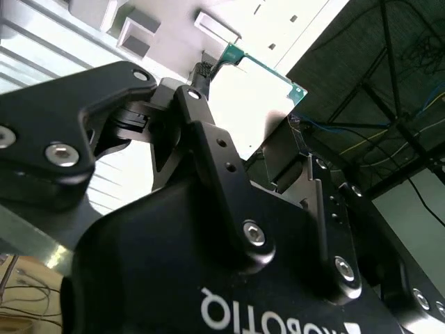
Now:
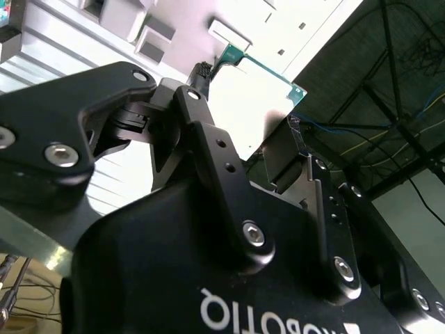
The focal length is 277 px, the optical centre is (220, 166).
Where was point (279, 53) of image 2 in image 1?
[270, 47]
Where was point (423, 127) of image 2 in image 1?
[422, 126]
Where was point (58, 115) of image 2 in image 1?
on the gripper
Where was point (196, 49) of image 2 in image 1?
[183, 44]
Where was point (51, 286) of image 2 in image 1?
[45, 287]
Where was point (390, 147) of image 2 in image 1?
[389, 146]
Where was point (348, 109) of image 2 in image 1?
[347, 108]
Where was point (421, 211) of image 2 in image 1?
[421, 212]
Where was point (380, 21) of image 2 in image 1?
[379, 19]
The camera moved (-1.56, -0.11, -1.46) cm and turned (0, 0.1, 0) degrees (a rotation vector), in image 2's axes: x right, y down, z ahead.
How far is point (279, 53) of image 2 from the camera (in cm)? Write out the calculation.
In image 1: (270, 47)
Lens distortion: small
With the camera's turn undone = (270, 47) rotated by (0, -0.1, 0) degrees = (270, 47)
Shift in x = 270 - 279 = -9 px, too small to triangulate
Depth by eye ~ 37.4 cm
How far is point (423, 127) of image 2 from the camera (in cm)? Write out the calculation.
In image 1: (422, 126)
Lens distortion: small
With the camera's turn undone = (422, 126) rotated by (0, -0.1, 0) degrees = (421, 126)
Shift in x = 421 - 423 = -2 px, too small to triangulate
Depth by eye ~ 142.8 cm
